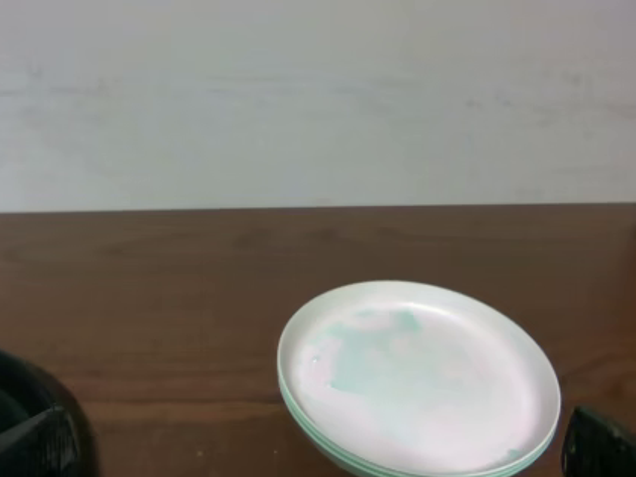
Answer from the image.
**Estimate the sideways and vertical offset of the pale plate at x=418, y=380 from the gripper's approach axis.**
right 2.9 in / down 5.6 in

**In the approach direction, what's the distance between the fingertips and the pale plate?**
about 8.3 in

